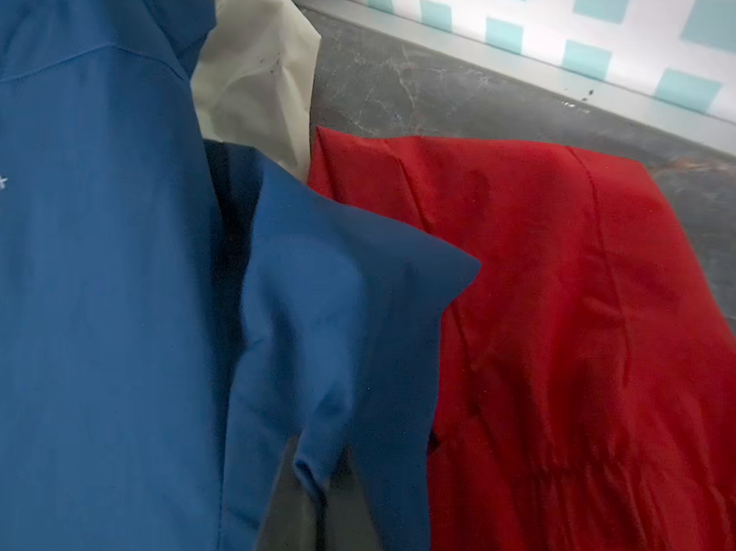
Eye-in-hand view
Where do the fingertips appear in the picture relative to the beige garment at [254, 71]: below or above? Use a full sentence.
The fingertips appear below the beige garment at [254, 71] in the picture.
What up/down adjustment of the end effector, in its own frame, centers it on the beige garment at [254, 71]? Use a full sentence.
Looking through the wrist camera, the vertical separation between the gripper's forward line and the beige garment at [254, 71] is 0.033 metres up.
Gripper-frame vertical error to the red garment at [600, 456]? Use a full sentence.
The up/down move of the end effector in its own frame that lines it up with the red garment at [600, 456] is 0.045 metres down.
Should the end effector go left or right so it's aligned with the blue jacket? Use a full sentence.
Relative to my fingers, the blue jacket is on my left.
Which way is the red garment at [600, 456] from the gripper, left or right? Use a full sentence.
Compared with the jaws, the red garment at [600, 456] is off to the right.
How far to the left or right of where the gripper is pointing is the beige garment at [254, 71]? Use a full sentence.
Measured sideways from the fingers, the position of the beige garment at [254, 71] is 0.051 metres left.
